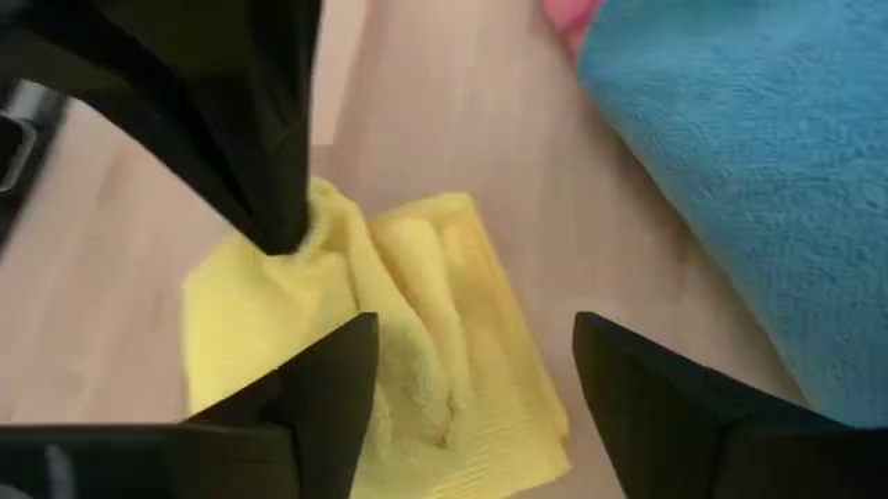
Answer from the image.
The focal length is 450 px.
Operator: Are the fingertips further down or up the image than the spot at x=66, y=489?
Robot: Up.
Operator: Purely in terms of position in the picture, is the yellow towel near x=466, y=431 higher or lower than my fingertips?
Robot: Lower.
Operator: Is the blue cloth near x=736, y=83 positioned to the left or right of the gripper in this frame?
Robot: right
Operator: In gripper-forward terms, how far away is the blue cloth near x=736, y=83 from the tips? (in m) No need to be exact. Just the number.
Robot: 0.03
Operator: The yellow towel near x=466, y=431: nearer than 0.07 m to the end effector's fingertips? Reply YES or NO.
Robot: YES.
